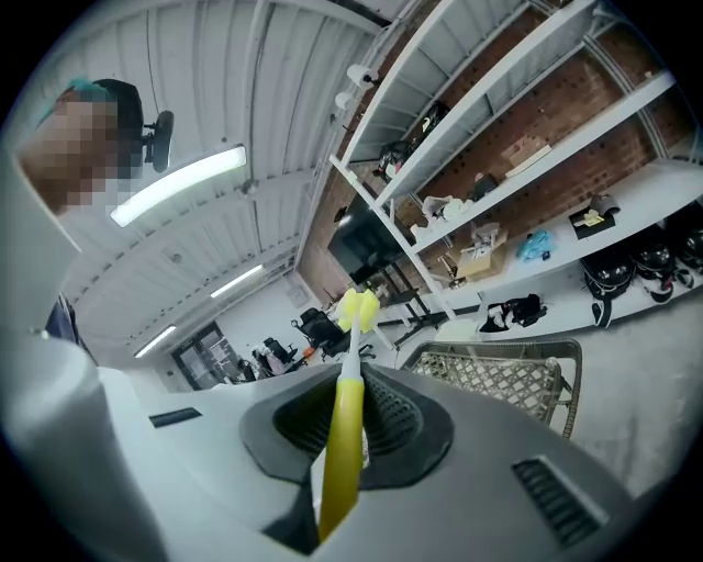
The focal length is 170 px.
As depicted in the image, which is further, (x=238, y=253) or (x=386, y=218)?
(x=238, y=253)

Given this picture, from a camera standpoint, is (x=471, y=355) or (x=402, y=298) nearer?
(x=471, y=355)

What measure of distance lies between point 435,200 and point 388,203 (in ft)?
1.223

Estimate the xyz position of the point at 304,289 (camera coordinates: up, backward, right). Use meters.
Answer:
(-0.257, -4.927, -1.426)

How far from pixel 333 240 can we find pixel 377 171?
1135 millimetres

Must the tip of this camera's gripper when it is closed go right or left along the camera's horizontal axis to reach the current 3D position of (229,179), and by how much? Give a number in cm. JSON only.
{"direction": "left", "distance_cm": 135.9}

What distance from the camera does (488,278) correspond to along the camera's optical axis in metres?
0.819

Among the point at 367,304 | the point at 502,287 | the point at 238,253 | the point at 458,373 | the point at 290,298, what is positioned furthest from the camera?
the point at 290,298

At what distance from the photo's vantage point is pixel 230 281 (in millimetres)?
2736

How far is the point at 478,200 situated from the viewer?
749 mm

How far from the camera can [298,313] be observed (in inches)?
185.12

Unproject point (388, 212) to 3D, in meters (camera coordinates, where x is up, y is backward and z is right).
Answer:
(0.527, -1.210, 0.281)

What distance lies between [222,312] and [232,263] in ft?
6.007

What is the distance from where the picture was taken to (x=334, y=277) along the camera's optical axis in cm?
352.6

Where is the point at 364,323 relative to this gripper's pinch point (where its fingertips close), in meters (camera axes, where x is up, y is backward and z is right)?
(0.007, -0.070, 0.020)

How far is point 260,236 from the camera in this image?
9.311 feet

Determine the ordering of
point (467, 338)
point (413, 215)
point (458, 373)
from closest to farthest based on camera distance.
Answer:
point (458, 373) → point (467, 338) → point (413, 215)

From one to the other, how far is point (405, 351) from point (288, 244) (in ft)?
10.637

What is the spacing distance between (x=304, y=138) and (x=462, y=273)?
2.198 m

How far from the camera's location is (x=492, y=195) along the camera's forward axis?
57.0cm

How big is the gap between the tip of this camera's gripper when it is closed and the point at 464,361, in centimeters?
56.2

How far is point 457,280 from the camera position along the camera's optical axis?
1.032 metres

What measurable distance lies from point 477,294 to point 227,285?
148.66 inches

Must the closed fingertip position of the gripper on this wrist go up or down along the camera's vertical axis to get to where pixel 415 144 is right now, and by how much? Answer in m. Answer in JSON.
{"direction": "up", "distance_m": 0.774}

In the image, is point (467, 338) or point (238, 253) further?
point (238, 253)

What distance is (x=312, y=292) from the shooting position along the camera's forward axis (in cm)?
495.0

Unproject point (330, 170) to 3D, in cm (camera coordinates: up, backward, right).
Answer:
(147.0, -196.8, -28.9)
